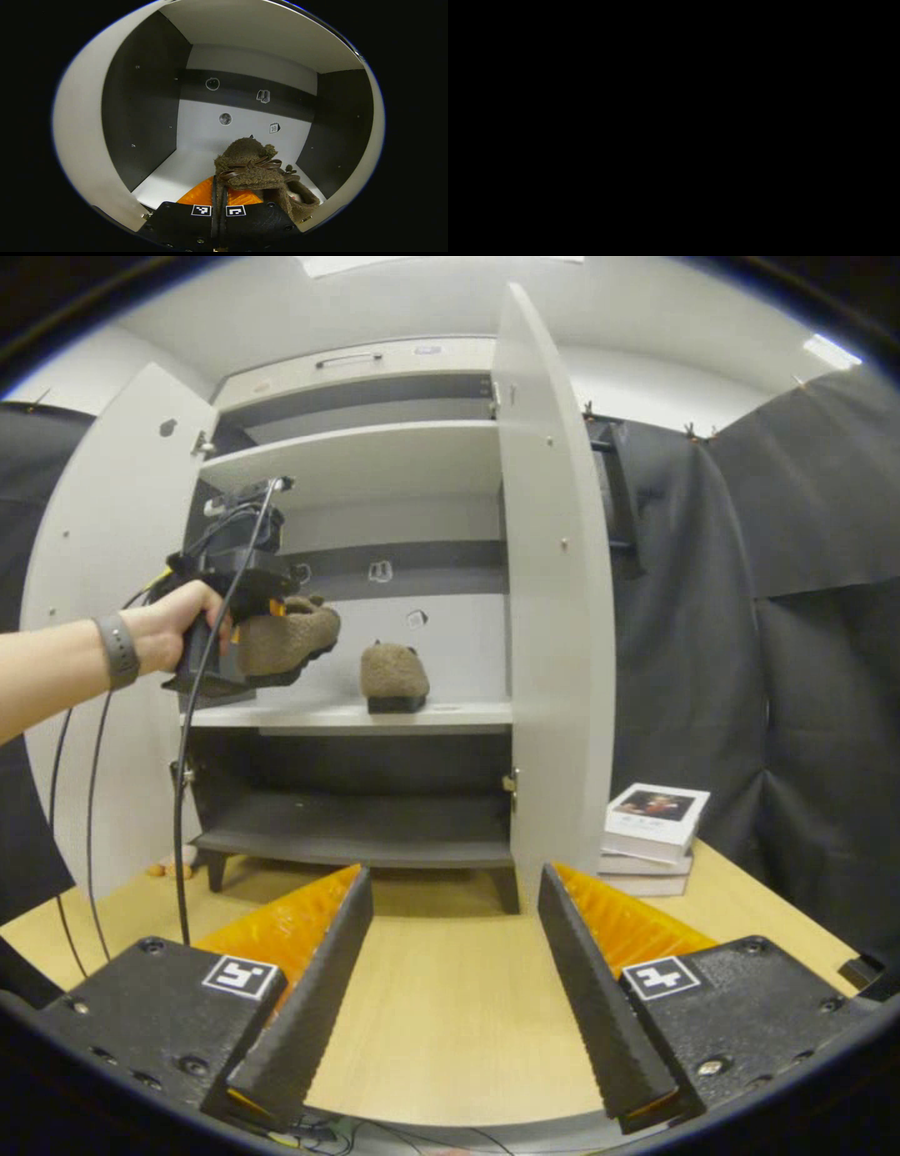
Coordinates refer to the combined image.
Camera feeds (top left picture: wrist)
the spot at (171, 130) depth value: 32.1 centimeters
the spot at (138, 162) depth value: 16.4 centimeters
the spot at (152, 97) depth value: 18.7 centimeters
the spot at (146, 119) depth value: 18.0 centimeters
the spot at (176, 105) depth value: 31.6 centimeters
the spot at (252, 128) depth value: 34.2 centimeters
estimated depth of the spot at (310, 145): 30.3 centimeters
